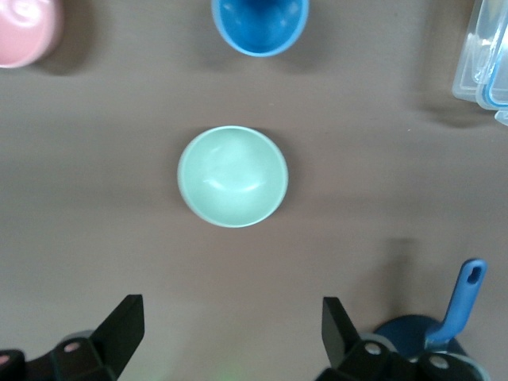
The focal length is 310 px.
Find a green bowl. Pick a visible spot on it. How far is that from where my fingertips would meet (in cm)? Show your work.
Where the fingertips would meet: pixel (235, 303), depth ≈ 16.4 cm
Green bowl: pixel (232, 167), depth ≈ 43.2 cm
Forward = object depth - fingertip depth = 43.2 - 16.4 = 26.8 cm
Right of the fingertips ≈ -2.3 cm
Down from the fingertips ≈ -9.4 cm
Straight-line distance = √(forward² + right² + down²) = √(26.8² + (-2.3)² + (-9.4)²) = 28.5 cm
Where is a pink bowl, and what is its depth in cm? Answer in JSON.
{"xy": [30, 23], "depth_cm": 36.4}
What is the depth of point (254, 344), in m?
0.562
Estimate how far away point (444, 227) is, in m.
0.465
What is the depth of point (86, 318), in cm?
54.6
